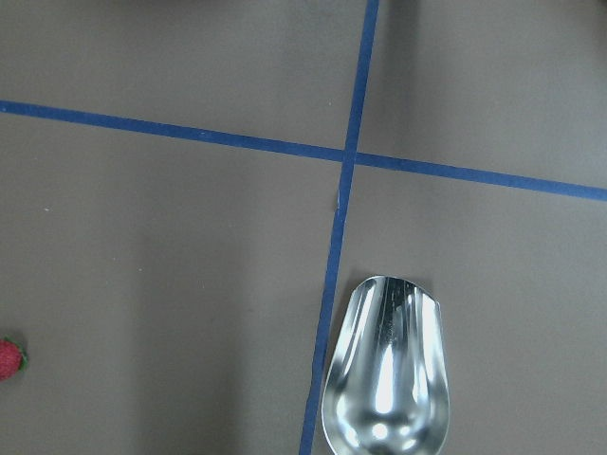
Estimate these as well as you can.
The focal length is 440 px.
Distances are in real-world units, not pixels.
what is distance between point 321,333 and point 329,62
Use a full sentence.
distance from point 321,333 to point 329,62 is roughly 23 centimeters
Depth to point 321,333, please. Use a full sentence.
The z-distance from the camera to point 321,333 is 37 centimeters.
Now find how far point 377,139 is from point 268,138. Use a full sentence.
The straight-line distance between point 268,138 and point 377,139 is 9 centimeters.
Find the distance between point 177,381 and the camera. Use a full sentence.
Seen from the camera, point 177,381 lies at a depth of 37 centimeters.
Less than 19 centimeters from the camera: is that where point 120,261 is? True or false?
false
Point 177,381 is how far from point 120,261? Use a full sentence.
Taking depth into account, point 120,261 and point 177,381 are 11 centimeters apart.
Give me the range from the camera to point 268,138. Use a full sentence.
Point 268,138 appears at a camera distance of 37 centimeters.
